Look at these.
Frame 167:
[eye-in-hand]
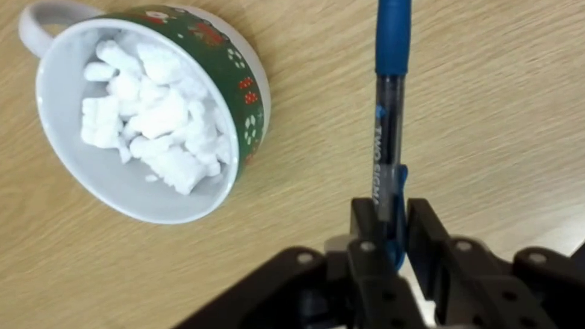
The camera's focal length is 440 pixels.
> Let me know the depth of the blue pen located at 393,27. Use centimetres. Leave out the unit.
13.6
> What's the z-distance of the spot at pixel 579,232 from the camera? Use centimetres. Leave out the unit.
29.5
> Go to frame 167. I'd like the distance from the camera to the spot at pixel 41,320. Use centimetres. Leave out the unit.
55.0
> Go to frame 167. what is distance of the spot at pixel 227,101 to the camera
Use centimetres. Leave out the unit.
22.5
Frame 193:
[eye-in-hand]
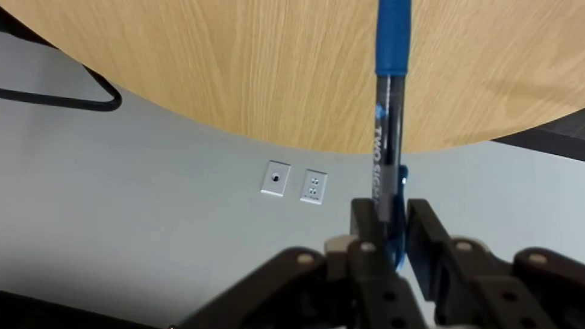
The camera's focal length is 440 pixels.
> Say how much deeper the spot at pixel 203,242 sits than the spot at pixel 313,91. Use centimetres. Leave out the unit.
76.1
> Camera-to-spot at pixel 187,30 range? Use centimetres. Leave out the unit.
61.3
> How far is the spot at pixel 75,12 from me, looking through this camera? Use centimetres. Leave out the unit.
64.2
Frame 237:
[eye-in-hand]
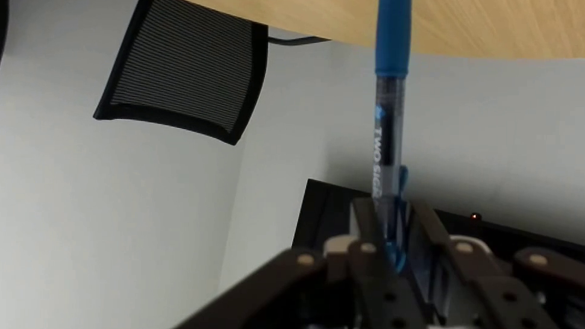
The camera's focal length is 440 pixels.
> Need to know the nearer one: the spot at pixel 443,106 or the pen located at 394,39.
pen located at 394,39
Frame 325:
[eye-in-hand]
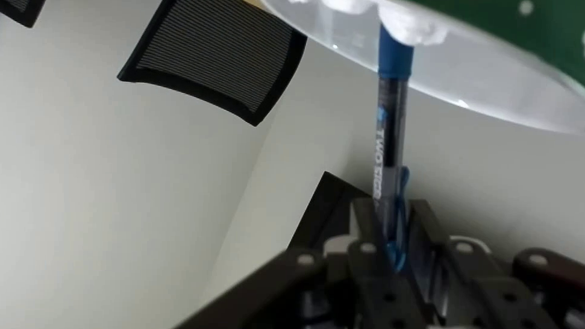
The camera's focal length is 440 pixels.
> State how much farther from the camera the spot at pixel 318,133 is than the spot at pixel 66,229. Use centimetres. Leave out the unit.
23.9
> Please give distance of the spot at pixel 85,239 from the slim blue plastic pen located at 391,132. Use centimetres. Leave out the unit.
172.4
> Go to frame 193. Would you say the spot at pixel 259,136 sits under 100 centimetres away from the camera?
yes
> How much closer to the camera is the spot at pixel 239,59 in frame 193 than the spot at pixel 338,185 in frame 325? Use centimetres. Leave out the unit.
99.5
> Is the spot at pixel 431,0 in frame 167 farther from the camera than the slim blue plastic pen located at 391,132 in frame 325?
yes
